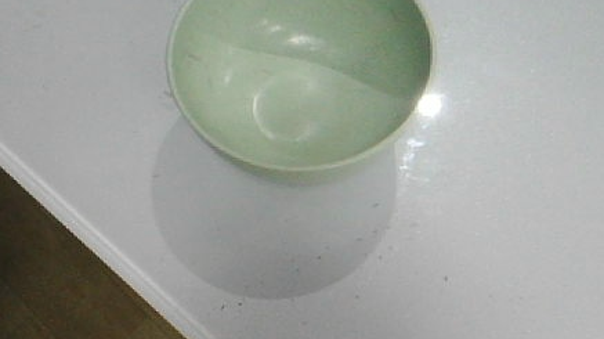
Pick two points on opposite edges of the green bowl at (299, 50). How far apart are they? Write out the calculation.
Actual size ≈ 12.7 cm
Opposite edges: (167, 59), (430, 59)
Size in the image = 430 - 167 = 263 px
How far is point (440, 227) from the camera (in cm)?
36.4
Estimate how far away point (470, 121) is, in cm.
38.8
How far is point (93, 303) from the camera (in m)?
1.221
